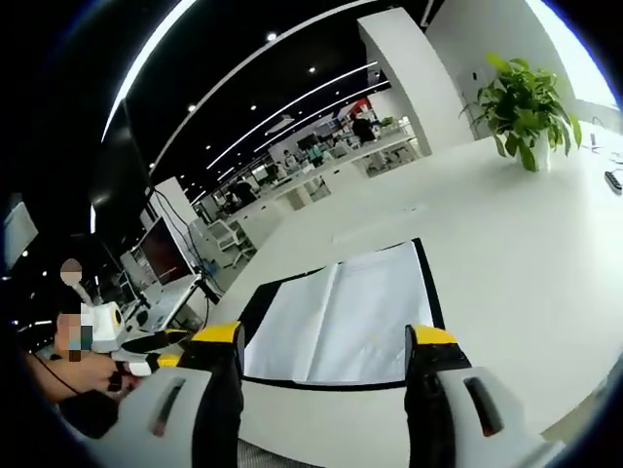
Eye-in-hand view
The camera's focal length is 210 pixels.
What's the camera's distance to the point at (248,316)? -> about 19.7 in
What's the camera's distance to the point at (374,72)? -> about 182.4 in
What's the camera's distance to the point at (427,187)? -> about 24.6 in
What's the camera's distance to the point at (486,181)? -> about 17.7 in
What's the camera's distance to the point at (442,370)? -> about 3.0 in
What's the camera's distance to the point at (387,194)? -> about 29.9 in
